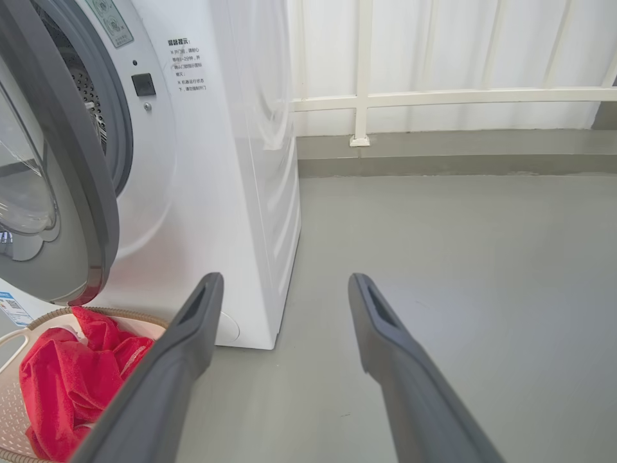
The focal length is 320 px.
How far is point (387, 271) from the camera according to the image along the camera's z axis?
696mm

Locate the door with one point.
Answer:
(77, 160)

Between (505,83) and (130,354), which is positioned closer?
(130,354)

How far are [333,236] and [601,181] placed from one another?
791 mm

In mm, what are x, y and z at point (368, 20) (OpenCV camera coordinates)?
(166, -585, 880)

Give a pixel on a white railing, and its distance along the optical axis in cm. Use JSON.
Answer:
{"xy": [442, 97], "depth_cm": 99.7}

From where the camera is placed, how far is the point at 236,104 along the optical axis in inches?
12.72

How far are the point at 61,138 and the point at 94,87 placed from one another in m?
0.144

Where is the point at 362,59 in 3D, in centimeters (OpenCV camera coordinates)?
(15.6, -50.2, 93.2)

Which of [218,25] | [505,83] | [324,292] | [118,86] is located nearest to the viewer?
[218,25]

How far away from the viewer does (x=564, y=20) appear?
89.3 centimetres

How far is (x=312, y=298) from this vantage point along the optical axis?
0.640 meters

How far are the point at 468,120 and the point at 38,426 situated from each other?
1.315 m

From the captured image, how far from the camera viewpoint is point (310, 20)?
89.8 centimetres

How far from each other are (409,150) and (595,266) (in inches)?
22.06

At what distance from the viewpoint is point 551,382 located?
47.7 cm

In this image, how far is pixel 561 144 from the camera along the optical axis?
1.013 metres

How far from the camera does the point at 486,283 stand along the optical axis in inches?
25.66

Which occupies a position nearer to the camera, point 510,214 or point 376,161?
point 510,214
